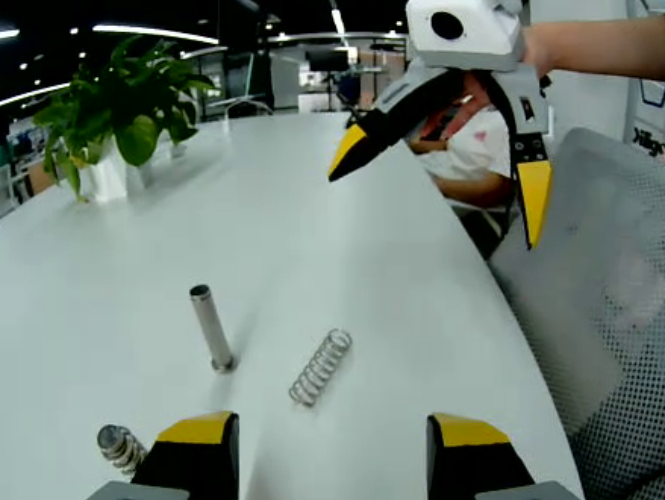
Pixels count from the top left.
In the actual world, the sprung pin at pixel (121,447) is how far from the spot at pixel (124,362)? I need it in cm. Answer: About 12.3 cm, straight-line.
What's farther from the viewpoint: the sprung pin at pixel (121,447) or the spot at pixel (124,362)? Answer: The farther one is the spot at pixel (124,362).
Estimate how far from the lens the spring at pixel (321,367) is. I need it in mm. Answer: I'd say 178 mm.
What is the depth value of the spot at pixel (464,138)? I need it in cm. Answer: It's 96.6 cm away.
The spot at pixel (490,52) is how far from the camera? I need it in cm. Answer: It's roughly 16.4 cm from the lens.
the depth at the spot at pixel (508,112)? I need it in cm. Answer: That's 17.7 cm.
